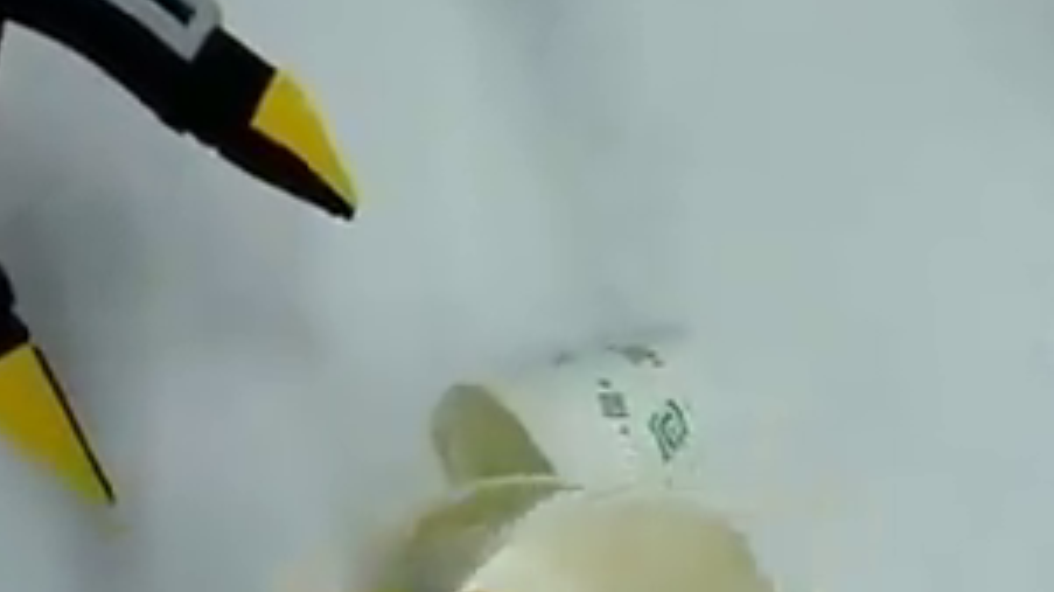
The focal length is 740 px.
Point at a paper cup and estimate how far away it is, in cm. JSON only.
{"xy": [586, 418], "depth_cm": 21.2}
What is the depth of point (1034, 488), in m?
0.294
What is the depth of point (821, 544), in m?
0.267
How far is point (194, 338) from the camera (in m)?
0.269
